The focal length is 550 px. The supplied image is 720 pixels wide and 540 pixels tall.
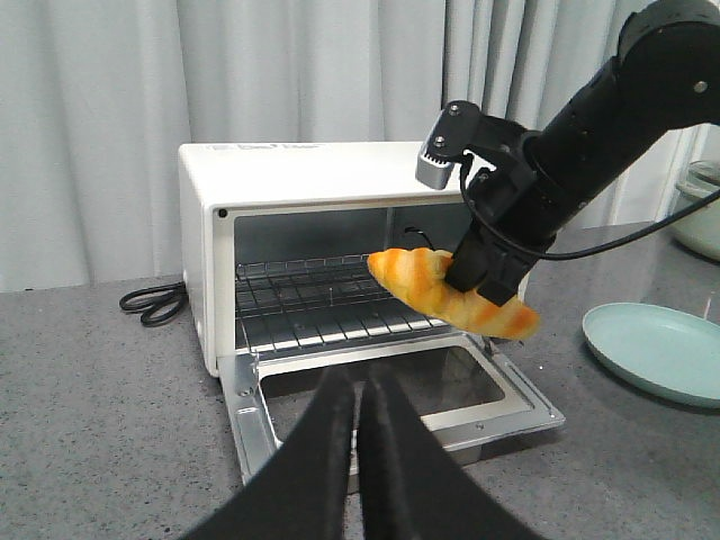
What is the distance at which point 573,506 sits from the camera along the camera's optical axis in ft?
1.49

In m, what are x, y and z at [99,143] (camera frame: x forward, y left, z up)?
(0.672, 0.314, 0.125)

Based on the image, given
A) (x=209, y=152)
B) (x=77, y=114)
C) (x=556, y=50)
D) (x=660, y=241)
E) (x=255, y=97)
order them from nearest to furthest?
(x=209, y=152) → (x=77, y=114) → (x=255, y=97) → (x=556, y=50) → (x=660, y=241)

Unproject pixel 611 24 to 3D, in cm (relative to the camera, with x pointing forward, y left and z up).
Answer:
(91.9, -41.1, 36.7)

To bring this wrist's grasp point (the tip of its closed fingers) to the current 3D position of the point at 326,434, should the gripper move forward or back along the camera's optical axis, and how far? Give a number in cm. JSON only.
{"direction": "back", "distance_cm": 3.3}

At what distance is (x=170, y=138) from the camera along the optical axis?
2.281ft

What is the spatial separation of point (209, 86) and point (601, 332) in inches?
23.07

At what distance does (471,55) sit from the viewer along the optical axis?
833mm

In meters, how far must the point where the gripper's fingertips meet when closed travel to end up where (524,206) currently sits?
0.29

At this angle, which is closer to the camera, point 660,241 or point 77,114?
point 77,114

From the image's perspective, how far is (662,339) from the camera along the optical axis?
2.286 ft

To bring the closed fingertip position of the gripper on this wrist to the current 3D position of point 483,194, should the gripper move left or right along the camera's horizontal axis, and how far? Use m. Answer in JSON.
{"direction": "right", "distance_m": 0.084}

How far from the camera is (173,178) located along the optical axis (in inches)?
28.19

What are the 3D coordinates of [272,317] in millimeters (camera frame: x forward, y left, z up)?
(605, 96, -77)

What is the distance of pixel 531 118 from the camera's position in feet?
3.00

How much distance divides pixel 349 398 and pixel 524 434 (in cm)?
48.2

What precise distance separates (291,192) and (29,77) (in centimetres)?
35.2

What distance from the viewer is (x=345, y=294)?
67.2cm

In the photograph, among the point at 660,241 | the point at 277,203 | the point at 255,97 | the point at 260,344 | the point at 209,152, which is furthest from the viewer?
the point at 660,241

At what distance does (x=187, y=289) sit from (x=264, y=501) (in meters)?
0.60

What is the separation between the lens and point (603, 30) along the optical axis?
90.7 cm

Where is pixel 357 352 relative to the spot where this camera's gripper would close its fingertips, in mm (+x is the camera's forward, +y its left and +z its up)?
(444, 3, -73)

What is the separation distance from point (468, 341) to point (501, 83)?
455mm

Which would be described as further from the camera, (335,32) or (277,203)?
(335,32)

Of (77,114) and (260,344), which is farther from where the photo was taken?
(77,114)

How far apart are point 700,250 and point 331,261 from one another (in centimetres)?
66.6

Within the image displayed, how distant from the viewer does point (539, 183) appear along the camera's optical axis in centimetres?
36.6
